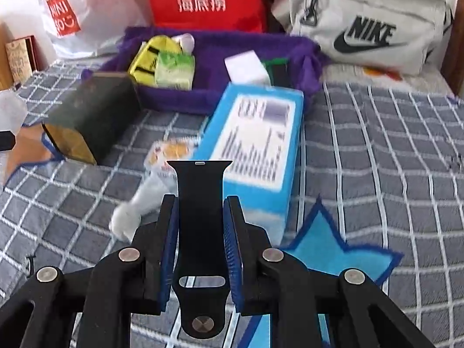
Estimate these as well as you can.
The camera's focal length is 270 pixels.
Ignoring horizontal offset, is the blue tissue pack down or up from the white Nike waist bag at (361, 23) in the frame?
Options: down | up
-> down
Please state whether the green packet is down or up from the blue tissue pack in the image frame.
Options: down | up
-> up
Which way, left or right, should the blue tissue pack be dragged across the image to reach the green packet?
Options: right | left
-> left
